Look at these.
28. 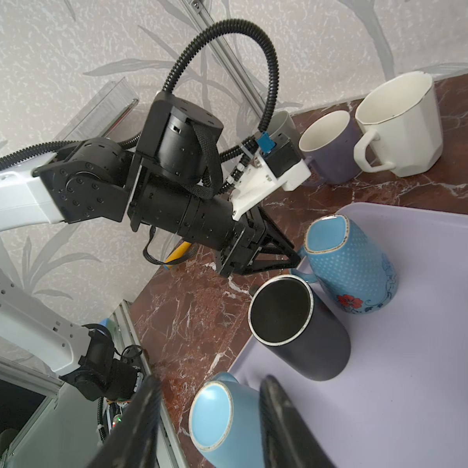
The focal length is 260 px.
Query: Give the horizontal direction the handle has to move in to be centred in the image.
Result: left
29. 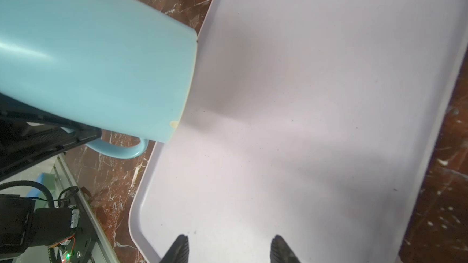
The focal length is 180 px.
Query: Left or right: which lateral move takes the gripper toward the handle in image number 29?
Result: left
